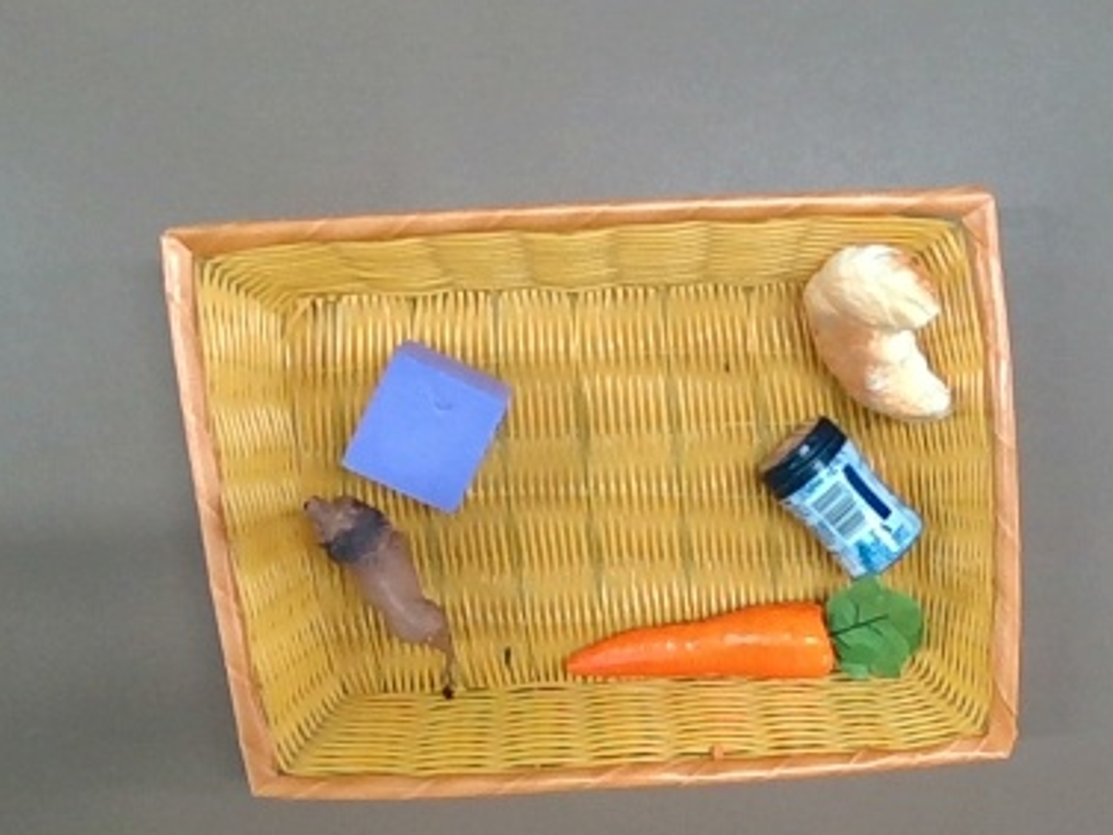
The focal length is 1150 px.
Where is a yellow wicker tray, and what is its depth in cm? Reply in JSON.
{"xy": [642, 323], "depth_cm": 60.1}
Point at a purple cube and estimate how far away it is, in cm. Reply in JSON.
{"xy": [432, 417], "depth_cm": 54.8}
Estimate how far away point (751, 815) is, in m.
0.652
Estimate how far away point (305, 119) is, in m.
0.581
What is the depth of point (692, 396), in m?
0.609
